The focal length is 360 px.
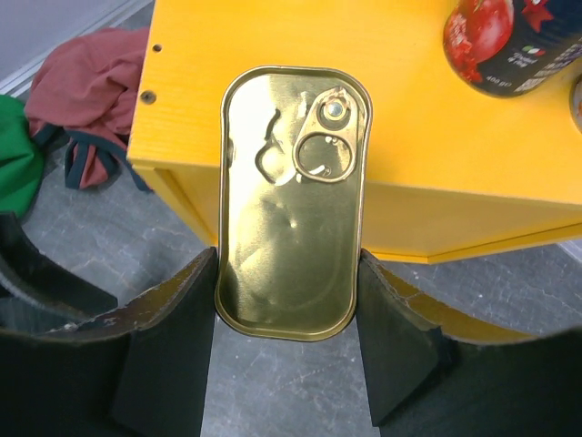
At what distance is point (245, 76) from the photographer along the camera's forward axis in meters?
0.124

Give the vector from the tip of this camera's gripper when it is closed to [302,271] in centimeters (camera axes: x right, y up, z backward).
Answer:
(0.6, -0.2, 2.2)

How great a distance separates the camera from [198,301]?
0.346 feet

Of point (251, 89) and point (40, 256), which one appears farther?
point (40, 256)

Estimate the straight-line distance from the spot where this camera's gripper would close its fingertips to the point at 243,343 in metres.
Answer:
0.393

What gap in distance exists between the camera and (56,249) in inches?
19.75

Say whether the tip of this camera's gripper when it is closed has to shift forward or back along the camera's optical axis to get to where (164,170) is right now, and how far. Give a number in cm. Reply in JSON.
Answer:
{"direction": "forward", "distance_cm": 6.4}

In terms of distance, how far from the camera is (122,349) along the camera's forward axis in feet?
0.193

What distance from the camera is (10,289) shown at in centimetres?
20.9

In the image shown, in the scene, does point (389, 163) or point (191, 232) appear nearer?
point (389, 163)

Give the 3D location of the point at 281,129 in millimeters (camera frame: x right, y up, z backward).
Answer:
(-3, 32, -125)

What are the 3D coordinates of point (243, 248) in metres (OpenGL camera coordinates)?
(-0.017, -0.010, -0.129)

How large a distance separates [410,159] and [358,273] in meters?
0.103

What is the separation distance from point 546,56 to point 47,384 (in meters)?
0.237

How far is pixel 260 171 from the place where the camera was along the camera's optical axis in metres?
0.127

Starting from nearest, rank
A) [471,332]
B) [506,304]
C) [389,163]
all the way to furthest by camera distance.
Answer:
[471,332]
[389,163]
[506,304]

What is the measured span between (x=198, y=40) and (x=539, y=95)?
0.703 ft

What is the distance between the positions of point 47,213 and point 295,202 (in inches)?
20.59

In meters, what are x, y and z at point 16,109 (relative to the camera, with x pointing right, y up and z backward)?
(-0.397, 0.159, -0.508)

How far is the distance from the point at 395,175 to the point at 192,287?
0.140 m

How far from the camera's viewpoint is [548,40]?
0.172m

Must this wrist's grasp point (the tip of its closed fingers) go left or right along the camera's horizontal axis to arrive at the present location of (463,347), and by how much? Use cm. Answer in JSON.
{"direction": "right", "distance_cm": 2.8}

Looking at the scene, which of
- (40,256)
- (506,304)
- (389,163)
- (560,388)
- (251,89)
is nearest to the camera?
(560,388)

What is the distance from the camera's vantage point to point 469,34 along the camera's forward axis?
0.649ft

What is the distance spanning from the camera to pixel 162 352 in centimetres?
7.6

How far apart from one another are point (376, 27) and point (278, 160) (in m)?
0.150
